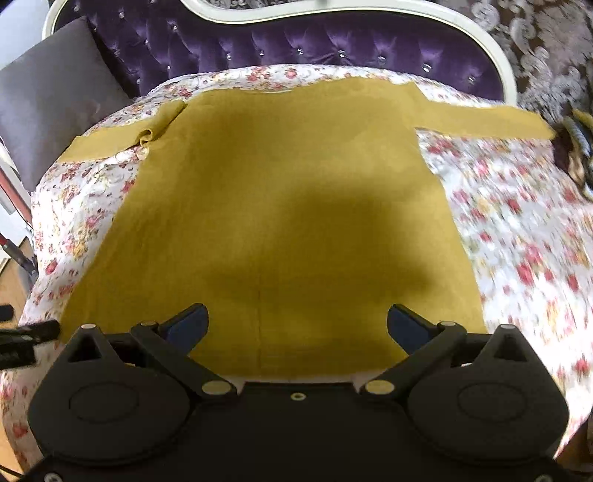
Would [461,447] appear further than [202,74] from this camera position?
No

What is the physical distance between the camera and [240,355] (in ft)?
0.595

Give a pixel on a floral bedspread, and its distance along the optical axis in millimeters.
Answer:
(519, 230), 238 millimeters

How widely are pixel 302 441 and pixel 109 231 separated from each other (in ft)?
1.086

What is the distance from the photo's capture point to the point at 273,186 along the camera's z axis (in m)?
0.286

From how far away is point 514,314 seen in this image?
7.60 inches

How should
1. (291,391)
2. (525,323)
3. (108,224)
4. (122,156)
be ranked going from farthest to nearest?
(122,156)
(108,224)
(525,323)
(291,391)

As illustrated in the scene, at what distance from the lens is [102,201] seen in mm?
312

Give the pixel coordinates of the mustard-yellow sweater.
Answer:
(281, 193)

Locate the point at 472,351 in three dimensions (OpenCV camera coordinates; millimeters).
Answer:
(59, 37, 74)

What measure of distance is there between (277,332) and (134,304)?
134 millimetres

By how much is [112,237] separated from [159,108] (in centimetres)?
29.5

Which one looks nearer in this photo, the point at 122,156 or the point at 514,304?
the point at 514,304

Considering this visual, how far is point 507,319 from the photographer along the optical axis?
193 millimetres

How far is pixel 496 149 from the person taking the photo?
33.0cm

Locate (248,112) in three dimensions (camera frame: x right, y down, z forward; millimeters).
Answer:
(-81, -206, 401)

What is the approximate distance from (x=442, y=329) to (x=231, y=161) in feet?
0.987

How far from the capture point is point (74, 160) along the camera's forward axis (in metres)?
0.414

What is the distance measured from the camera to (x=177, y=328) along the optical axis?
9.8 cm
